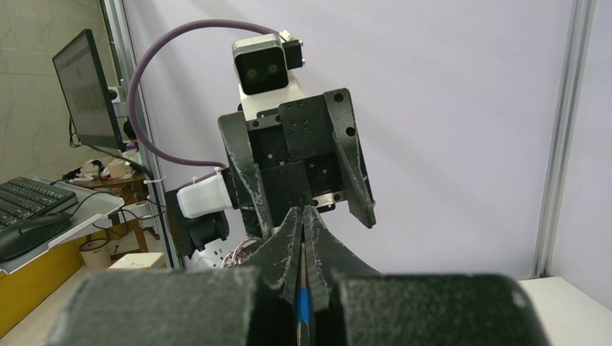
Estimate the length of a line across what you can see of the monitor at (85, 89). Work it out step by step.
True size: about 21.5 cm
Edge pixels: (71, 41), (101, 145)
Size in pixels = sqrt((101 - 71)^2 + (145 - 41)^2) = 108 px
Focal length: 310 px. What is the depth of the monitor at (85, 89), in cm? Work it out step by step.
Depth = focal length * true size / size in pixels = 310 * 21.5 / 108 = 61.7 cm
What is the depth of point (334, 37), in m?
0.70
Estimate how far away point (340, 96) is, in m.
0.25
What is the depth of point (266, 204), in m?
0.22
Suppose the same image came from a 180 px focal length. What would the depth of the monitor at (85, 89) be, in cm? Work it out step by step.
Depth = focal length * true size / size in pixels = 180 * 21.5 / 108 = 35.8 cm
